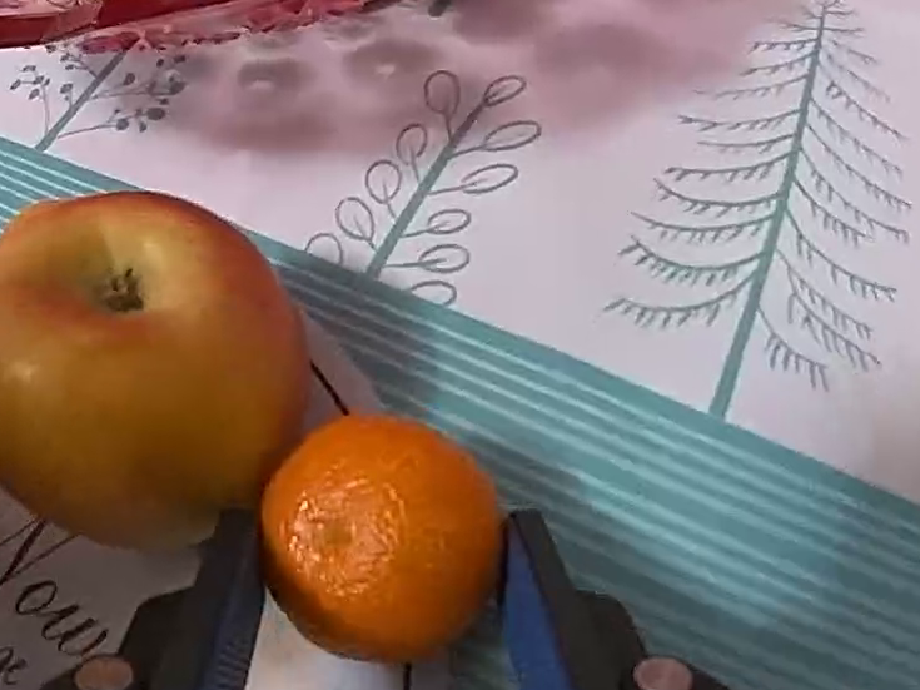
1. Answer with the object that is smaller in real life, the round orange near (379, 522) or the red-yellow apple.
the round orange
2. So in this shot, is the round orange near (379, 522) right or left of the red-yellow apple?
right
3. Moving the round orange near (379, 522) toward the red-yellow apple: up or down, as seen in the picture?
up
